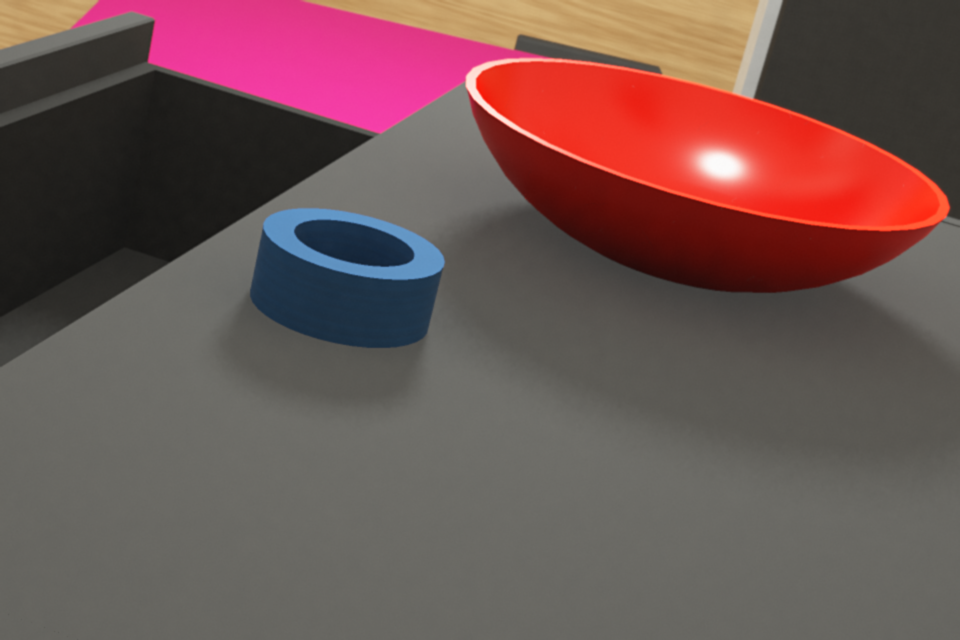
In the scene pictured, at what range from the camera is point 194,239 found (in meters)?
0.780

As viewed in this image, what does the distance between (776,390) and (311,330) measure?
0.132 m

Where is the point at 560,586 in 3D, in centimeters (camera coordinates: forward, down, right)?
(35.5, 5.3, 1.6)

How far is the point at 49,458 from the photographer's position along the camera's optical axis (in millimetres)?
355

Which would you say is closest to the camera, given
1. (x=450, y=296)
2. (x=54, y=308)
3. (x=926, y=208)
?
(x=450, y=296)

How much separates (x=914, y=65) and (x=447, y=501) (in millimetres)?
2945

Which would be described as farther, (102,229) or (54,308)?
(102,229)

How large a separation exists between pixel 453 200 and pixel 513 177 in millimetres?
38

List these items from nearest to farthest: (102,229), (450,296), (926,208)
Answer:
(450,296) < (926,208) < (102,229)

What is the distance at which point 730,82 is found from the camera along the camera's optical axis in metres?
3.393

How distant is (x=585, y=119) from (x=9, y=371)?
294 millimetres

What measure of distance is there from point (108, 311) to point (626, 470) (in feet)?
0.429

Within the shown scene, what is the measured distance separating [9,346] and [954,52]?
9.002ft

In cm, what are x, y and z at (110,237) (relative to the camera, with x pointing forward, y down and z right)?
(77.2, -3.6, -16.1)

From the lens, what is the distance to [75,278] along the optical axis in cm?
74.4

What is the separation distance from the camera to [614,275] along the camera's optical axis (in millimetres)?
548

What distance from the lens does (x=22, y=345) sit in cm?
67.1

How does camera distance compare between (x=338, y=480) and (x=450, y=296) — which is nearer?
(x=338, y=480)

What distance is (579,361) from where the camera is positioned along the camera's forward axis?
473 millimetres

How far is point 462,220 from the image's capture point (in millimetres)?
563

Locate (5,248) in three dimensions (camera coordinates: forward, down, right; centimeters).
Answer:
(67.6, -2.7, -18.1)

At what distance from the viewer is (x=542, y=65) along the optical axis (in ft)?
2.043
